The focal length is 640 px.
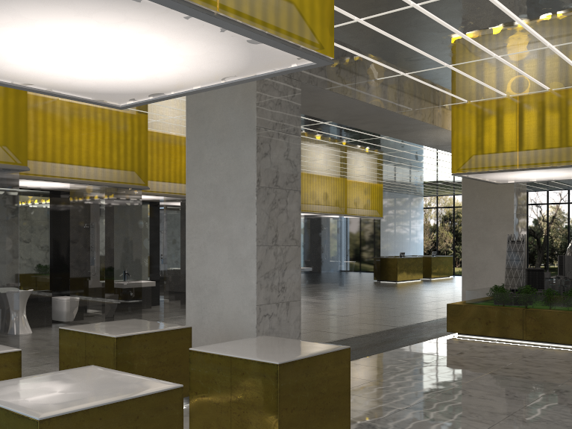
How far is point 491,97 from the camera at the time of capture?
1655cm

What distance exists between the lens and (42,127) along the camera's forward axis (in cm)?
1431

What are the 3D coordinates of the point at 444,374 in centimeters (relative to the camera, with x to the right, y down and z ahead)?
(282, 295, 1229)

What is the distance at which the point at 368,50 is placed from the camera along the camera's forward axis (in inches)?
478

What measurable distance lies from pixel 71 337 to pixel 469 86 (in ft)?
35.0

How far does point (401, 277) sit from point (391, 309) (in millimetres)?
17073

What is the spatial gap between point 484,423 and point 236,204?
16.4 feet

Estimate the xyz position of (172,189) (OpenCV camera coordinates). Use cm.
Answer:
(-361, -82, 2015)

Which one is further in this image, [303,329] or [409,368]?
[303,329]

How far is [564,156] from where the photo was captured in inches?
625

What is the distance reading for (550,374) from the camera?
12763 millimetres

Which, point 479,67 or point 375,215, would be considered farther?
point 375,215

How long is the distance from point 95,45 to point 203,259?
6.40m

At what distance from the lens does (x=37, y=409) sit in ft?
14.7

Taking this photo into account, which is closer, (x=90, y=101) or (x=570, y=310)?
(x=90, y=101)

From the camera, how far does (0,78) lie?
20.9 ft

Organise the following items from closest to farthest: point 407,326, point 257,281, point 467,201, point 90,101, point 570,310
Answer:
point 90,101 < point 257,281 < point 570,310 < point 407,326 < point 467,201

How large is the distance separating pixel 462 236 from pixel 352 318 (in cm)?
516

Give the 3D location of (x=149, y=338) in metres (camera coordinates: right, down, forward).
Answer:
(-1.91, 1.74, 8.73)

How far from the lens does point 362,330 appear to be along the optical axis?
715 inches

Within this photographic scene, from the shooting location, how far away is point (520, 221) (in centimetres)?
2285

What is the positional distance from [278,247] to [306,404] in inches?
174

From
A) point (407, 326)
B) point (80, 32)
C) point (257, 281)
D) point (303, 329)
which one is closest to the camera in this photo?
point (80, 32)
